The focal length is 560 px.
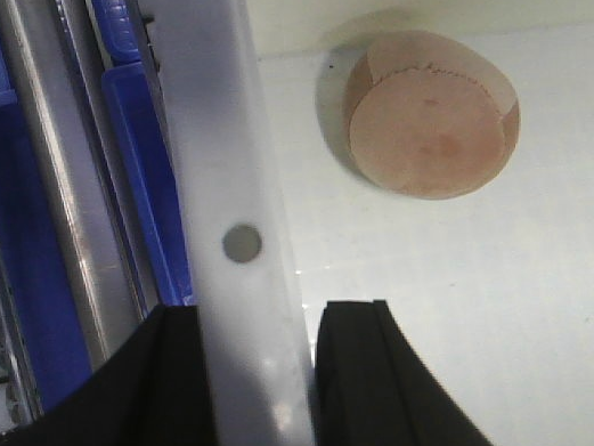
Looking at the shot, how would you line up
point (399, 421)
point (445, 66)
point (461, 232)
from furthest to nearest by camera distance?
point (461, 232) > point (445, 66) > point (399, 421)

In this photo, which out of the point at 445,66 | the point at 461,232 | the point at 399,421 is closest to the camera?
the point at 399,421

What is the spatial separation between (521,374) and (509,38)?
0.192m

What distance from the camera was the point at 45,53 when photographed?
34.6 centimetres

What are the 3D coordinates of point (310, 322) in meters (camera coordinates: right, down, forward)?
(0.007, 0.052, 0.299)

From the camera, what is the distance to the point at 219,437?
3.31 inches

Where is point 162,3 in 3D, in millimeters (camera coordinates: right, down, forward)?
(-22, -36, 91)

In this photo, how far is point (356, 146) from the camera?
0.912 ft

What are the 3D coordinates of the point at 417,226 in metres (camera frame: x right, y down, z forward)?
(0.067, 0.002, 0.317)

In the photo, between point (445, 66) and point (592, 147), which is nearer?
point (445, 66)

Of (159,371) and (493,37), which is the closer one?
(159,371)

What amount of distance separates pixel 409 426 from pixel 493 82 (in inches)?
9.00

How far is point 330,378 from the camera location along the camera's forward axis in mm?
87

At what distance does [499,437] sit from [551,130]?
0.176 meters

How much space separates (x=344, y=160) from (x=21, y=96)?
0.669ft

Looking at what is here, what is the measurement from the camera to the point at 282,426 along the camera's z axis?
0.087 m

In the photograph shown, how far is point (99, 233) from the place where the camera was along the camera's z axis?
343 millimetres

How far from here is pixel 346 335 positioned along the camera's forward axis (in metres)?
0.093

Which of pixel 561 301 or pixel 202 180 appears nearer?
pixel 202 180

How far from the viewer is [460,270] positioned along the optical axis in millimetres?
321

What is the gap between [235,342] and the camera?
8.5 centimetres
